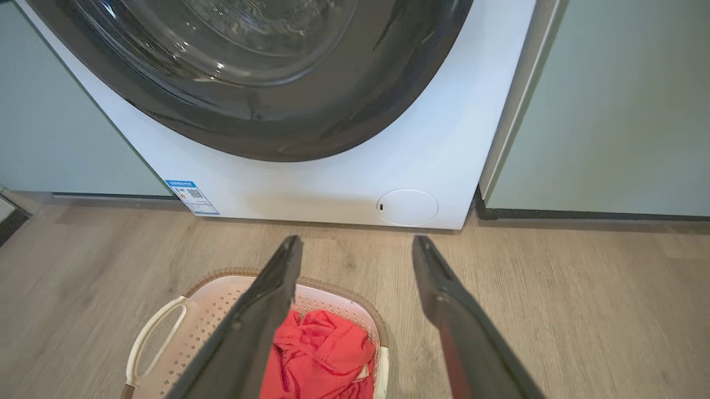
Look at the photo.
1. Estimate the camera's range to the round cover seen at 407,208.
It's roughly 51.6 centimetres from the lens.
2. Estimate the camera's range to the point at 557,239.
It's roughly 54.7 centimetres from the lens.
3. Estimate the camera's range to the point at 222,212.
It's roughly 61.8 centimetres from the lens.
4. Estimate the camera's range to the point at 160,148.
It's roughly 47.7 centimetres from the lens.
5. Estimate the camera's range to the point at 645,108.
It's roughly 32.4 centimetres from the lens.
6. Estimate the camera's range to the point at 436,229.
It's roughly 58.9 centimetres from the lens.
